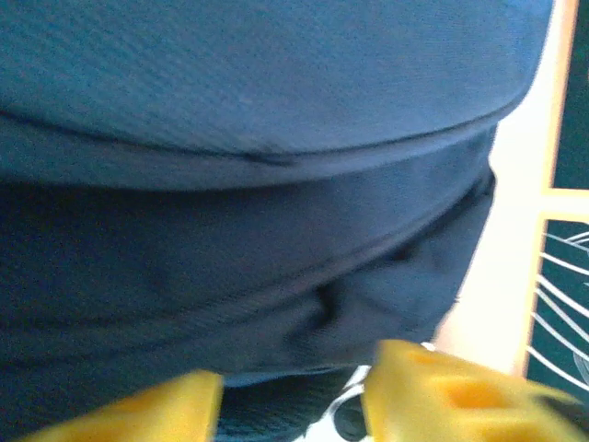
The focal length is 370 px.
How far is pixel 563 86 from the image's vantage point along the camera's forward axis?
1.575 feet

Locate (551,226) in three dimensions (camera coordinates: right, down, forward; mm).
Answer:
(345, 4, 480)

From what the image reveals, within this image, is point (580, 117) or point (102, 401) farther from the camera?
point (580, 117)

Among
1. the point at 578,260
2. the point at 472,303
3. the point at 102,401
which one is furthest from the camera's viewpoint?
the point at 472,303

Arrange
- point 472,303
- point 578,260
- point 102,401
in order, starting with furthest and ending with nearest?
point 472,303 > point 578,260 > point 102,401

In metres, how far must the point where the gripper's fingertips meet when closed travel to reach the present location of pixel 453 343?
0.52

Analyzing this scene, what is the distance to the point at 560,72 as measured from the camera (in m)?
0.48

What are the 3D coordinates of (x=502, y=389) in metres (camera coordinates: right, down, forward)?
(0.039, 0.031, 0.067)

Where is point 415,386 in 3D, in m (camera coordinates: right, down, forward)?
(0.024, 0.032, 0.070)

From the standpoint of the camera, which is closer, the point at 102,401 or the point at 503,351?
the point at 102,401

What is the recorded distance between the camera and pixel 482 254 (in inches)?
20.45

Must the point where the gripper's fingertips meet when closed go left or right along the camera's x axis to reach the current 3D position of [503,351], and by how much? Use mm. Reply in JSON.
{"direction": "right", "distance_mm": 292}

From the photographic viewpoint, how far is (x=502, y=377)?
7.1 centimetres

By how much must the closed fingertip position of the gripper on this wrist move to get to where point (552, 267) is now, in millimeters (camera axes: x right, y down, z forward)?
(344, 25, 385)

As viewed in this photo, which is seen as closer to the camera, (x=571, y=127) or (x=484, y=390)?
(x=484, y=390)

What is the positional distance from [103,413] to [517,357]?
57.0 cm

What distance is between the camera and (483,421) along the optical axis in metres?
0.06

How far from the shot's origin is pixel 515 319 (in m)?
0.49

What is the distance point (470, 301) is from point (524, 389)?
1.683 ft

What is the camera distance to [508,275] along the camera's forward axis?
0.50 m

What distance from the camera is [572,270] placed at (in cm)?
46.7

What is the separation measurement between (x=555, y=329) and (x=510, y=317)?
0.171 ft

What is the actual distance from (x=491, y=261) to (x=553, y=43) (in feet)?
1.00

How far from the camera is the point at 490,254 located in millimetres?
514

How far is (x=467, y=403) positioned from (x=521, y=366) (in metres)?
0.52

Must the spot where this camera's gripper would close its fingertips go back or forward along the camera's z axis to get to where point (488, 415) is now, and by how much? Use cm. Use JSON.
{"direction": "back", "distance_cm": 3.5}

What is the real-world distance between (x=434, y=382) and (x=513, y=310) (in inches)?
20.37
